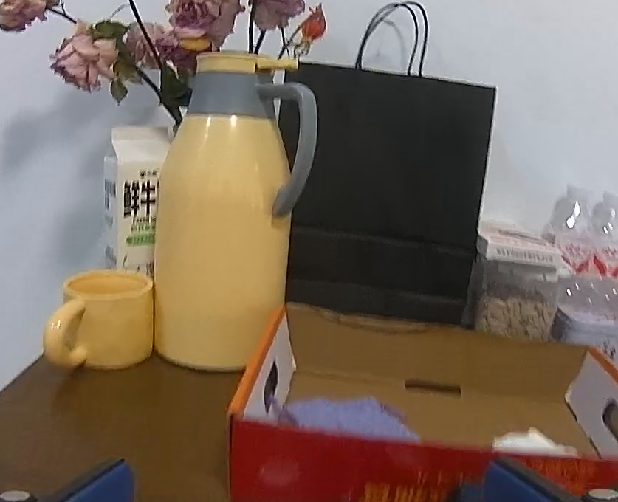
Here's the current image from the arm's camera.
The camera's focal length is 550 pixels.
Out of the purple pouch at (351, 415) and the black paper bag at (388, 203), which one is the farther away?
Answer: The black paper bag.
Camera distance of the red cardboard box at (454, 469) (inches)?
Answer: 12.3in.
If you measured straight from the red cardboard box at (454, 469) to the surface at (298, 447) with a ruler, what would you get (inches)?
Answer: 3.9in.
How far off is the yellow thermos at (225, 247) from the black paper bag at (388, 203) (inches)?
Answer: 8.9in.
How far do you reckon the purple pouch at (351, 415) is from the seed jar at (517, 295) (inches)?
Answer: 12.0in.
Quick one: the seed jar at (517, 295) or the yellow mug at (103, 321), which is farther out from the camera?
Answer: The seed jar.
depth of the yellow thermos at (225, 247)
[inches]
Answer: 20.4in.
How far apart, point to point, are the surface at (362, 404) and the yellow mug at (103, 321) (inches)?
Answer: 10.3in.
